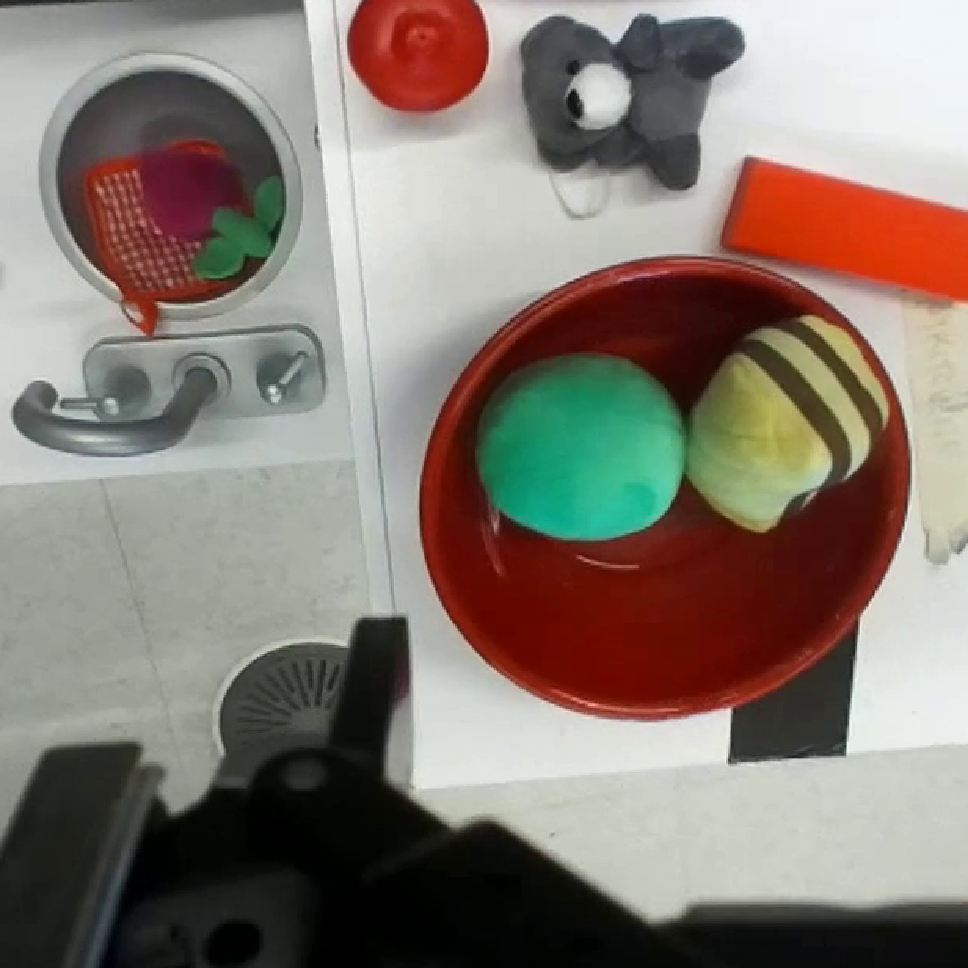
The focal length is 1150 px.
Sweeping across the picture rightward, which of the smooth mint-green ball or the plush toy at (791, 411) gets touched first?
Answer:
the smooth mint-green ball
If you trim the photo inward from its left edge, which gets cut off first, the fuzzy grey toy animal or the plush toy?
Answer:
the fuzzy grey toy animal
Would a left-to-right scan of this photo reach the crisp-edged orange-red bar before the smooth mint-green ball?
Answer:
no
If the screen darkens row by row starting at the bottom, which of the plush toy or the crisp-edged orange-red bar goes dark first?
Answer:
the plush toy
Would cropping away the right half of the photo leave the crisp-edged orange-red bar in it?
Answer:
no
